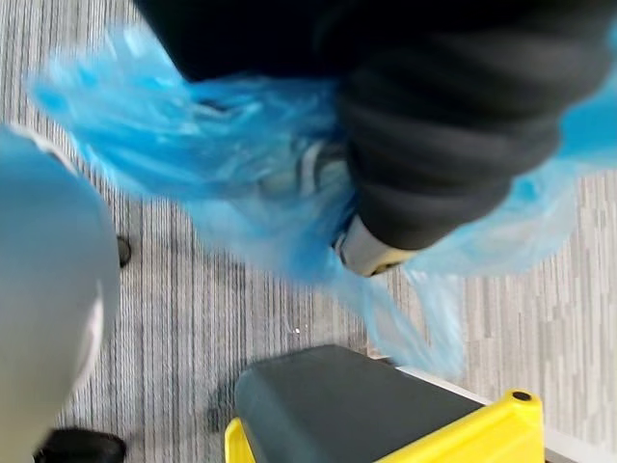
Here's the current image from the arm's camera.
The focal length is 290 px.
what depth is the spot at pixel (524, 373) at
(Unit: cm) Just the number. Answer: 104.8
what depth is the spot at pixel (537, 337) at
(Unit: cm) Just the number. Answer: 110.1
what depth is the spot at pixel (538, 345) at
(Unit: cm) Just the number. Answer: 110.2
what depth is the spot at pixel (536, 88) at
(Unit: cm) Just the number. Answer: 4.2
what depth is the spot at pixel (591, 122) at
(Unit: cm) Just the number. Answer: 7.9
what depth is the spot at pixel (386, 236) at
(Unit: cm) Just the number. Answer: 7.8
